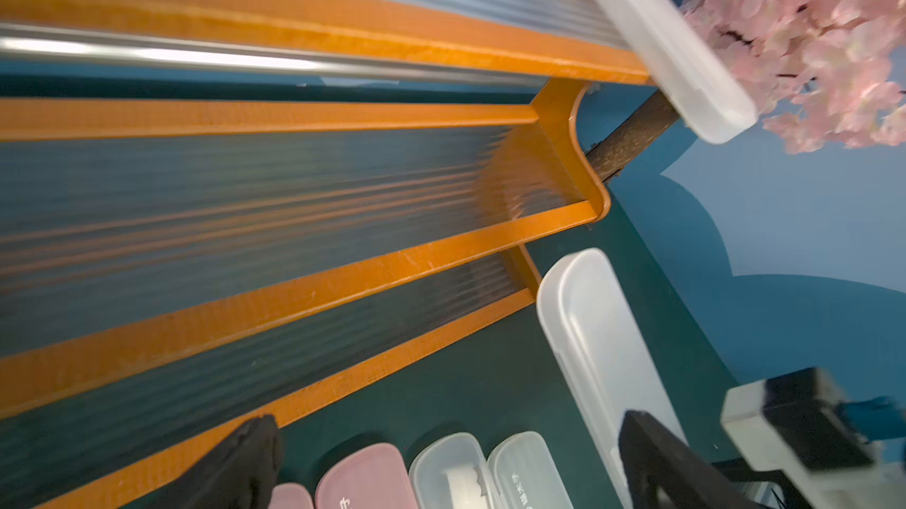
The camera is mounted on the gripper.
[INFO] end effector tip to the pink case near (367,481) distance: 26 centimeters
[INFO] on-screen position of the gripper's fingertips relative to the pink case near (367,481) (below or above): above
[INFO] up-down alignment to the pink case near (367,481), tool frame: down: 22 centimeters
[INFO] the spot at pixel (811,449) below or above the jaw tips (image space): below
